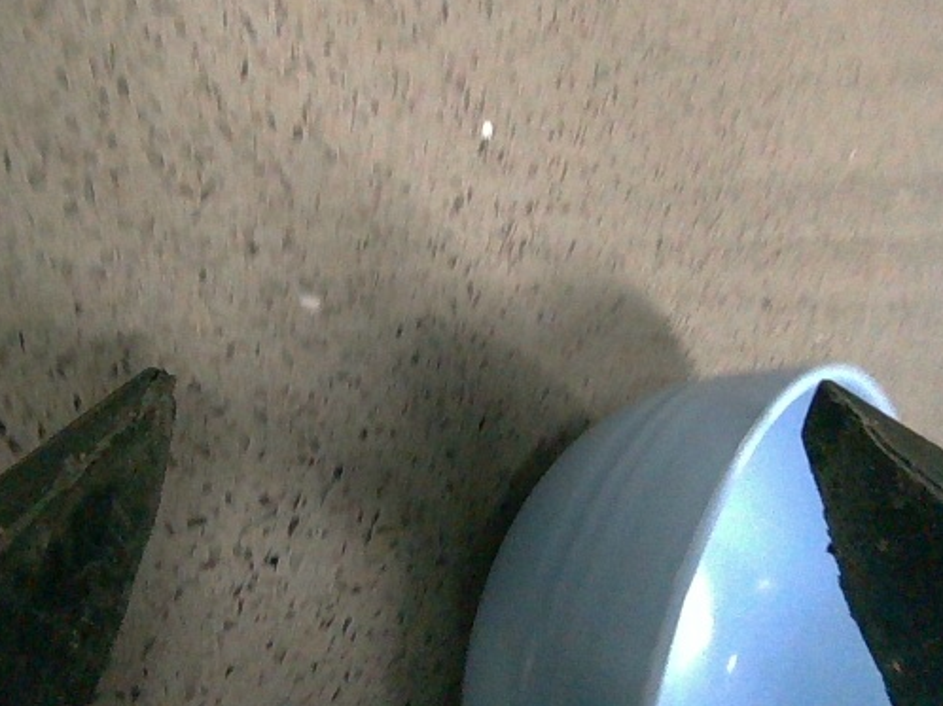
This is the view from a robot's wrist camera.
sideways and up-down TCP shift to the blue bowl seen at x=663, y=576: Right 2.5 centimeters and down 2.4 centimeters
the blue bowl observed depth: 10.5 centimeters
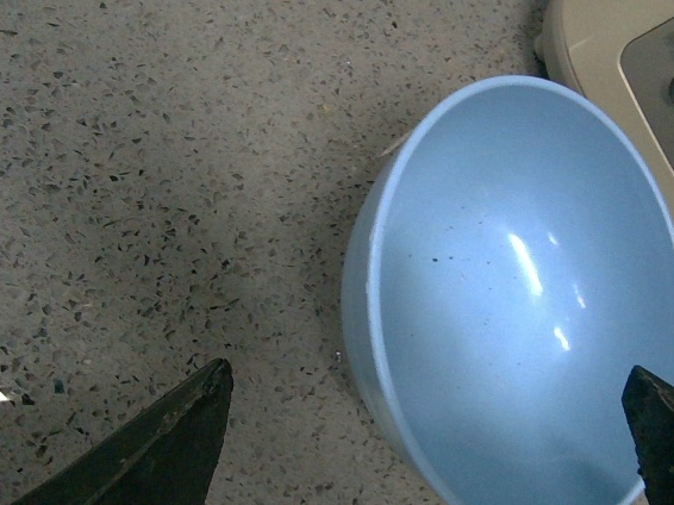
the blue bowl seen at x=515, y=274 observed depth: 19.6 centimeters
